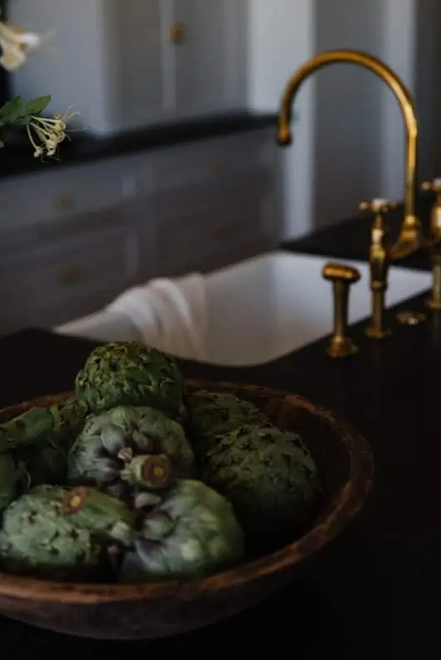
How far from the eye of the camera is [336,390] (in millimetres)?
1311

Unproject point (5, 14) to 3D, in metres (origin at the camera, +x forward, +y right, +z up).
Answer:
(3.31, -0.63, 0.93)

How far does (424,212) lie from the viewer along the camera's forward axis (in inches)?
87.3

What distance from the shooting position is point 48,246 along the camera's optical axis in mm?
3183

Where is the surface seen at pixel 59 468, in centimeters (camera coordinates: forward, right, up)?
(74, -11, -9)

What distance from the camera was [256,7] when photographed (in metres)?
4.02

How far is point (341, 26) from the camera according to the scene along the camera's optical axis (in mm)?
4123

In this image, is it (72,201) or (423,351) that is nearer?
(423,351)

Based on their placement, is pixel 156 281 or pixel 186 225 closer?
pixel 156 281

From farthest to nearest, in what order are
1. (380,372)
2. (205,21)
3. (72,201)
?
(205,21) → (72,201) → (380,372)

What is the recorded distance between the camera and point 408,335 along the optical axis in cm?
153

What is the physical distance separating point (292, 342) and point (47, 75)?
72.2 inches

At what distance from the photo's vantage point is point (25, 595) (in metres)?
0.63

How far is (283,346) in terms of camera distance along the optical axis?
80.6 inches

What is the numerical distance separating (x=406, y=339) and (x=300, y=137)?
2.68m

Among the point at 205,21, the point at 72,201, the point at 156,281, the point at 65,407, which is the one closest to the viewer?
the point at 65,407

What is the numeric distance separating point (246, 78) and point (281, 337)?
2.22 metres

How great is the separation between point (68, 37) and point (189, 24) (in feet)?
1.56

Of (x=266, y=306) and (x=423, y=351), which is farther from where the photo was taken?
(x=266, y=306)

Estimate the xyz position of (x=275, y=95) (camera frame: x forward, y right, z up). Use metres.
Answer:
(4.07, 0.20, 0.85)

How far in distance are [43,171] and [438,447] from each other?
84.1 inches

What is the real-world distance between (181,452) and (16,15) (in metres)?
3.02

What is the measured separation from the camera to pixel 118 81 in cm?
350
